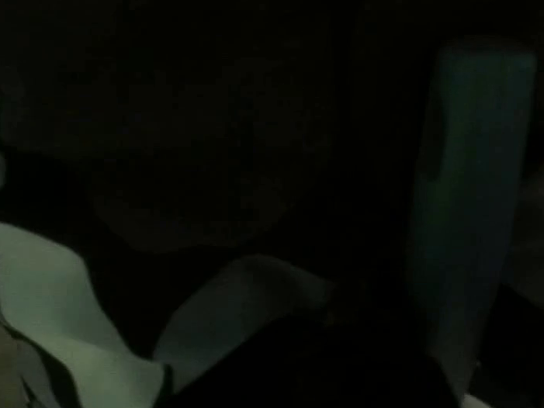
> Where along the depth axis is pixel column 26, row 101, counting from the camera, in inches? Number only.
5.3
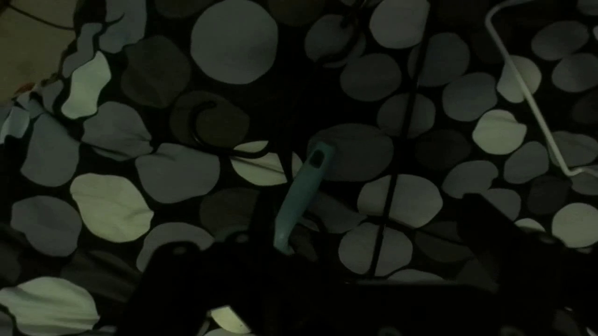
> Where along the depth axis is the lint roller at column 302, row 200, counting from the camera, in inches? Number only.
14.3
